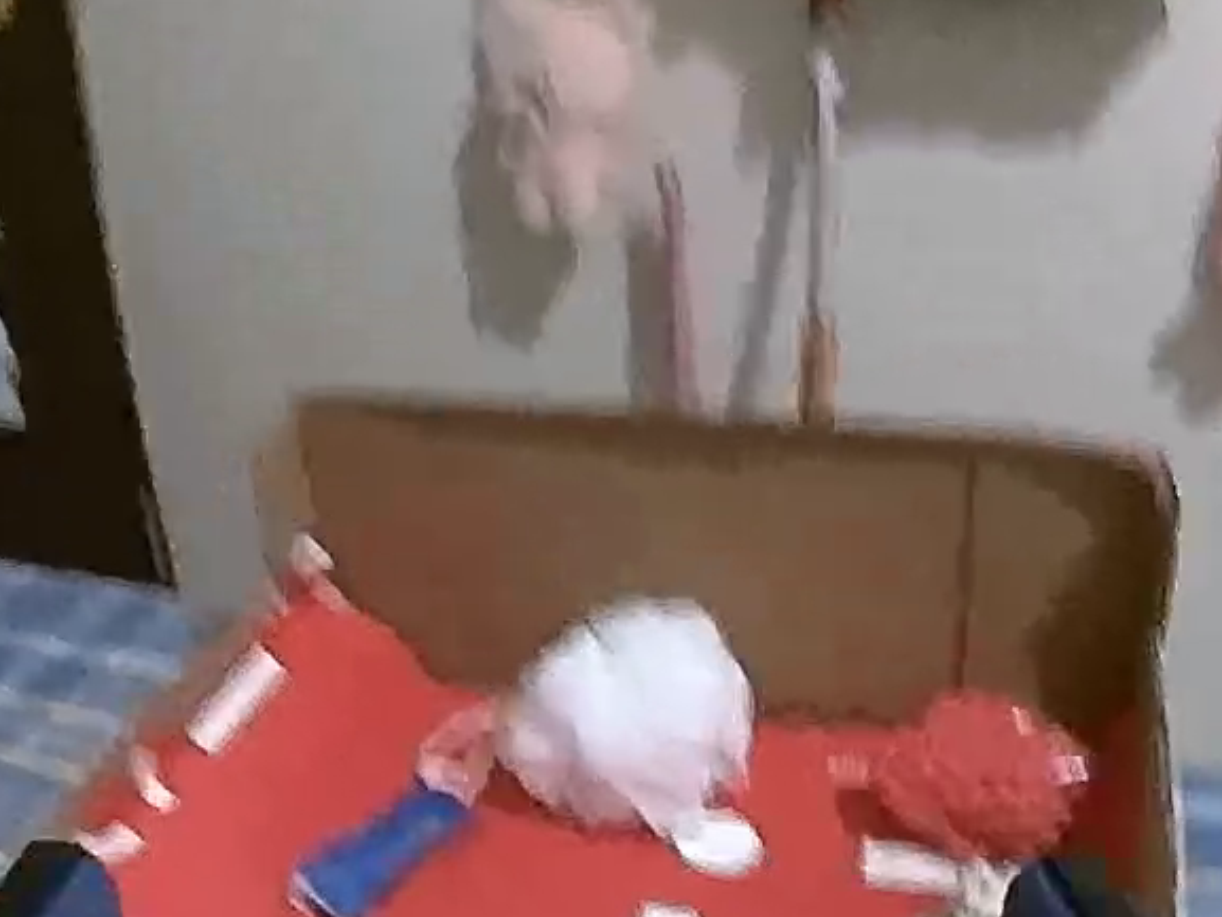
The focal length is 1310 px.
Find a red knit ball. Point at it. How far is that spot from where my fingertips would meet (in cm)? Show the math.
Where the fingertips would meet: at (563, 876), depth ≈ 12.9 cm
Red knit ball: at (981, 774), depth ≈ 44.1 cm
Ahead = object depth − fingertip depth = 44.1 − 12.9 = 31.2 cm
Right of the fingertips ≈ 15.1 cm
Down from the fingertips ≈ 5.5 cm
Straight-line distance = √(ahead² + right² + down²) = √(31.2² + 15.1² + 5.5²) = 35.1 cm
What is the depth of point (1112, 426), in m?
1.277
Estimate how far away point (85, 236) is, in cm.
159.1
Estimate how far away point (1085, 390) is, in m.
1.274
